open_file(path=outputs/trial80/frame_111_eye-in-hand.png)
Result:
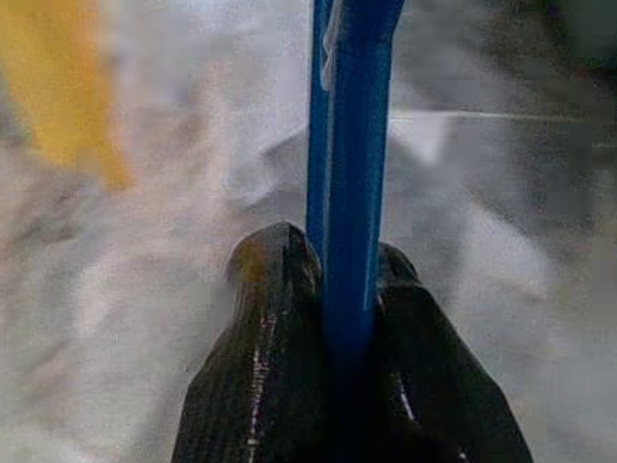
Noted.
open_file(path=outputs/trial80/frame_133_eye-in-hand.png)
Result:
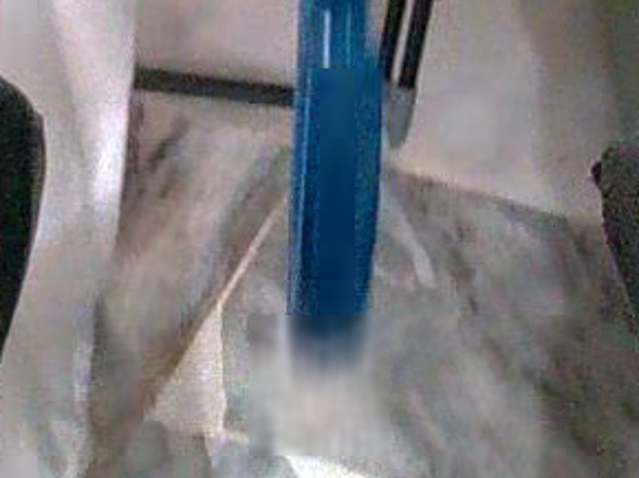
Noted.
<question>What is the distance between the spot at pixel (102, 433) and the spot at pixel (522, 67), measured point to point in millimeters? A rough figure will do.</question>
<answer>572 millimeters</answer>
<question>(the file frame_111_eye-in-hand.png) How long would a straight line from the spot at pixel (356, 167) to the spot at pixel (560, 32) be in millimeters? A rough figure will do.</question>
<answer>987 millimeters</answer>
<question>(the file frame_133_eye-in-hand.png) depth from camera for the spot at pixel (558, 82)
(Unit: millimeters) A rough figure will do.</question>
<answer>966 millimeters</answer>
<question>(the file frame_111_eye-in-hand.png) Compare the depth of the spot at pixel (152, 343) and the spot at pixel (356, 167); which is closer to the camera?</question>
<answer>the spot at pixel (356, 167)</answer>
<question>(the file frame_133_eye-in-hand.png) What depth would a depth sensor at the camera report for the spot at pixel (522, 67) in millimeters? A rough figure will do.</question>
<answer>973 millimeters</answer>
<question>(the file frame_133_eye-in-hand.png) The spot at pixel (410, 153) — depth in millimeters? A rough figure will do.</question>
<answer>917 millimeters</answer>
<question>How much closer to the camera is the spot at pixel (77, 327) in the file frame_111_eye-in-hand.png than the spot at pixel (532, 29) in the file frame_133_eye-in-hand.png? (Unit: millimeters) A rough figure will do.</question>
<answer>232 millimeters</answer>
